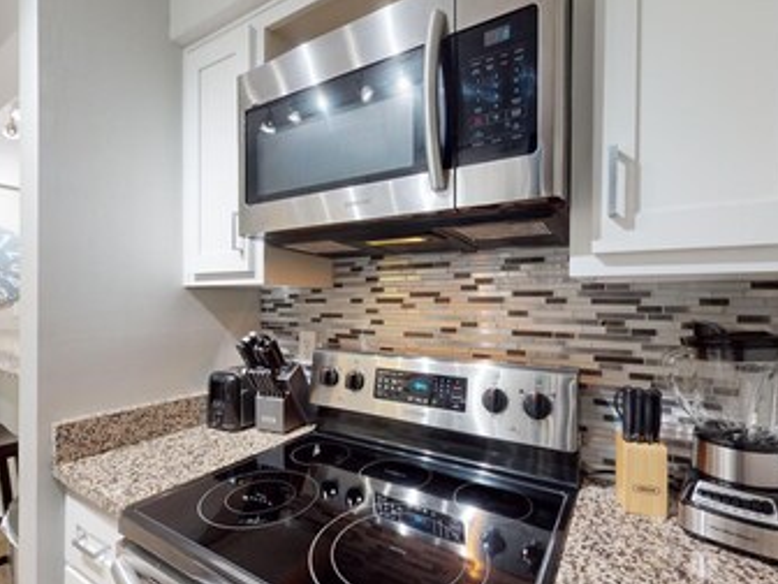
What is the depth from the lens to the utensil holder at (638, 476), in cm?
83.0
